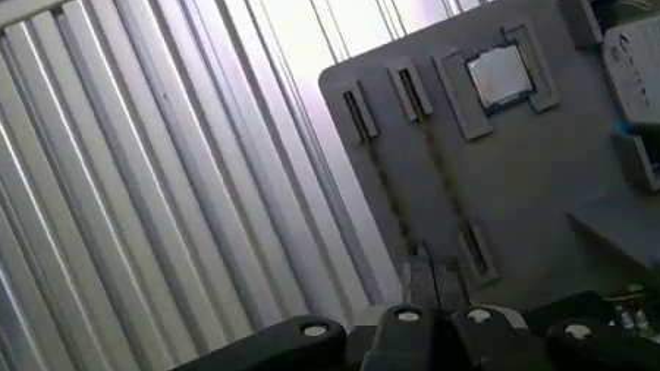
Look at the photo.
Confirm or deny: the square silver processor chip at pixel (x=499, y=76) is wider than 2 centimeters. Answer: Yes.
